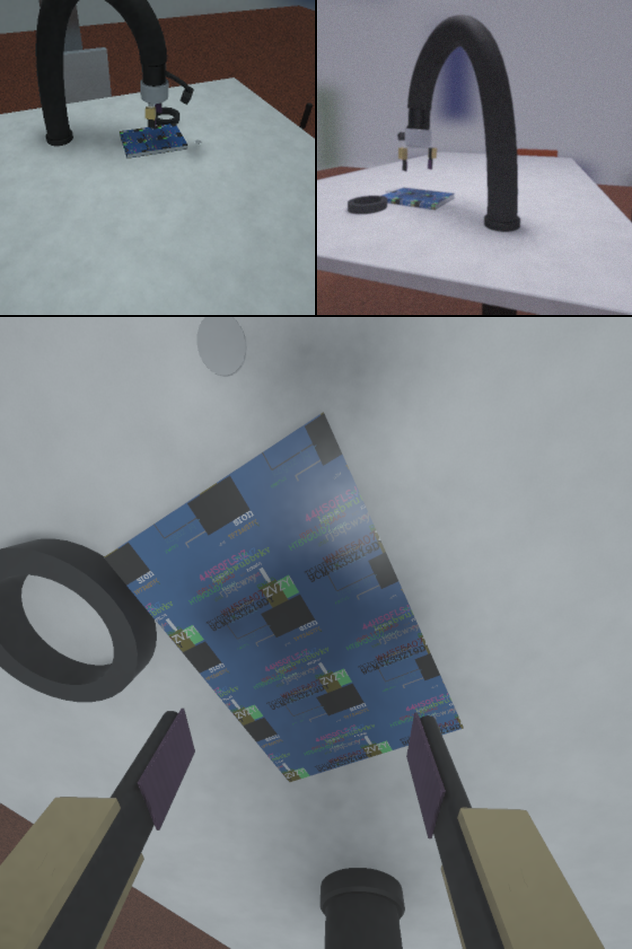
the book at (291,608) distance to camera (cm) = 18.7
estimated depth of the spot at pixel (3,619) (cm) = 20.5
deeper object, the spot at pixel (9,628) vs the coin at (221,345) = spot at pixel (9,628)
